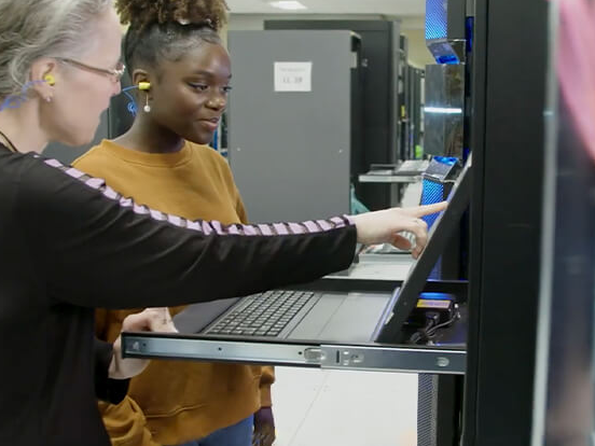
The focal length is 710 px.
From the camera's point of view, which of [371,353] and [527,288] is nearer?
[527,288]

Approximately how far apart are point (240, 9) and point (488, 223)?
13934 mm

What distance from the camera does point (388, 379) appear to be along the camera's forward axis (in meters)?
3.26

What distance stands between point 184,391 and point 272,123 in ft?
10.8

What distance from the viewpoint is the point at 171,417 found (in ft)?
4.10

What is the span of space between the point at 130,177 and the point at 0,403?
0.47 meters

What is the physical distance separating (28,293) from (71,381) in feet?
0.48

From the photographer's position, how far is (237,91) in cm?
443

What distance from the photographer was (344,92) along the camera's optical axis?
14.1 ft

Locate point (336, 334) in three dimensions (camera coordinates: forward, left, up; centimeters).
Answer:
(92, -5, -14)

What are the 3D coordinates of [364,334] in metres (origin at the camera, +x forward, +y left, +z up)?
(0.91, -0.09, -0.14)

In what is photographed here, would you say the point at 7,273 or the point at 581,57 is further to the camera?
the point at 7,273

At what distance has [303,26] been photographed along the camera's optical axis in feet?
17.0

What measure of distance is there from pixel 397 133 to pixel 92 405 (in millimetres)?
4392

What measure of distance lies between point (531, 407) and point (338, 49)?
383cm

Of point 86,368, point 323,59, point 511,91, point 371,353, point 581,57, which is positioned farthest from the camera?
point 323,59

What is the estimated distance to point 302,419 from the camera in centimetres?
293

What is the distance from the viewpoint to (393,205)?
5.46 metres

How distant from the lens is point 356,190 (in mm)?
5143

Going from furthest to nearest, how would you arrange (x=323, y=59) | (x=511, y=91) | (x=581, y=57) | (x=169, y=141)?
(x=323, y=59)
(x=169, y=141)
(x=511, y=91)
(x=581, y=57)

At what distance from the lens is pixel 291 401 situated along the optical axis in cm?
310

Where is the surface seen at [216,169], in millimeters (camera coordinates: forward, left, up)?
(1457, 163, 108)

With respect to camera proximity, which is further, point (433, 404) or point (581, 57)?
point (433, 404)
